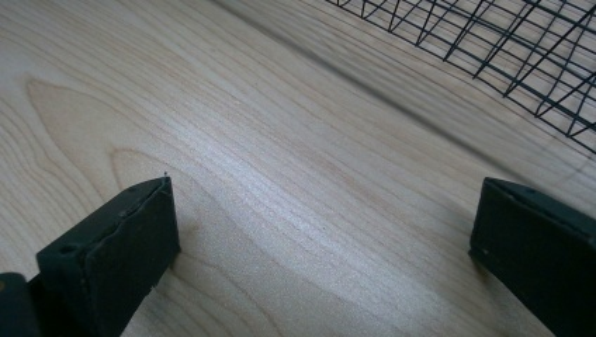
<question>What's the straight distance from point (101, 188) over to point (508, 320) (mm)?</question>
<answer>135</answer>
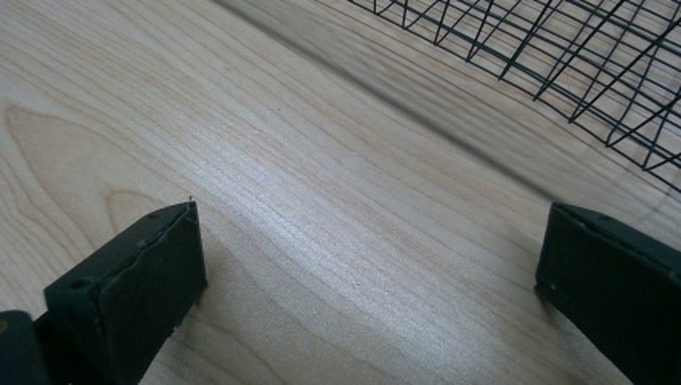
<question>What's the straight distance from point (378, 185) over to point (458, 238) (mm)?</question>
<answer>28</answer>
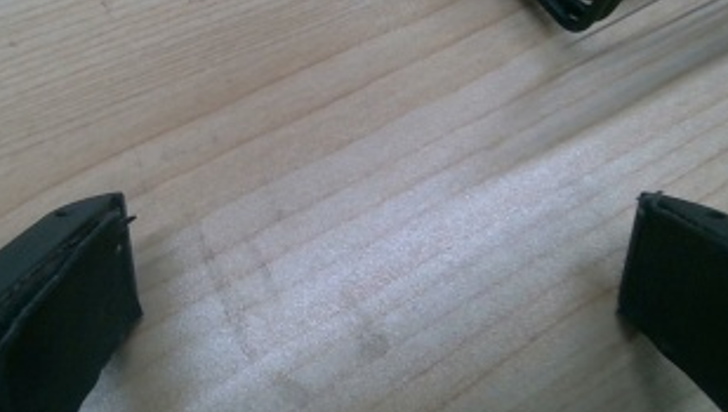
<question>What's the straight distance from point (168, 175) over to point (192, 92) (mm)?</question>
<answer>22</answer>
